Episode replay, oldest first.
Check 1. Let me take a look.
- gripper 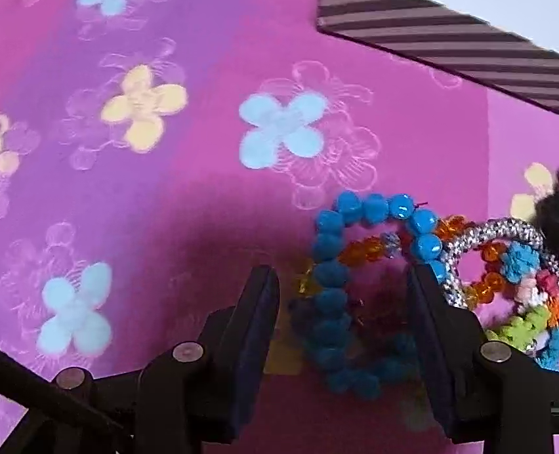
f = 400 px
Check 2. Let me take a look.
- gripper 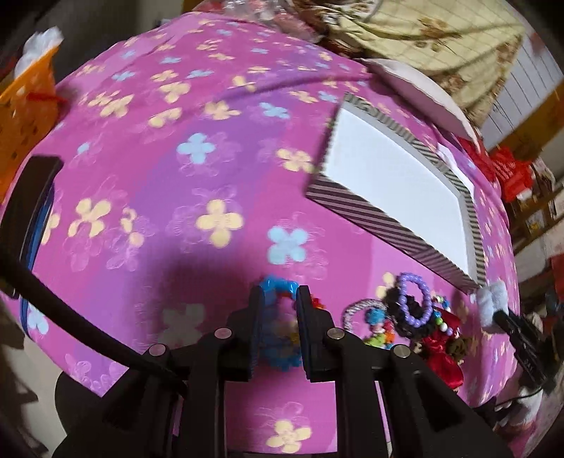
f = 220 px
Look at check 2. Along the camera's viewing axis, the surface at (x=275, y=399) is 134 mm out.
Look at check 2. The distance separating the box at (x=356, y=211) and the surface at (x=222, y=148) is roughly 151 mm.
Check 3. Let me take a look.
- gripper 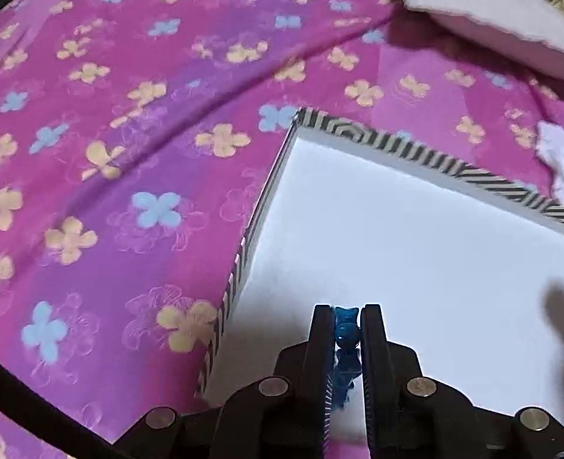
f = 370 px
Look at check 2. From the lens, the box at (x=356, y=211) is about 203 mm away.
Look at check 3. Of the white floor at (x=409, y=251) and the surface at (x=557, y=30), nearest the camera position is the white floor at (x=409, y=251).
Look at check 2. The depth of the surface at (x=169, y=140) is 188 mm.
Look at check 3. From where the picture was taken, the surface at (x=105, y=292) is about 230 mm away.
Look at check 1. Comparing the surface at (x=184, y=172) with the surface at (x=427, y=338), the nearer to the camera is the surface at (x=427, y=338).
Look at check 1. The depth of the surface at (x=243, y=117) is 162 mm.
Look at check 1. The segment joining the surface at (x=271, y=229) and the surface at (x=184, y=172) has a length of 42 mm.
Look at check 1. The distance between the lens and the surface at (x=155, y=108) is 163 mm.
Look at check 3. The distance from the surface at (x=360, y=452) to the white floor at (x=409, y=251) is 154 mm.
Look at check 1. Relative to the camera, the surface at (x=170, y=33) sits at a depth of 175 mm.
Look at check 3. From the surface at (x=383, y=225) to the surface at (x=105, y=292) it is 214 mm.
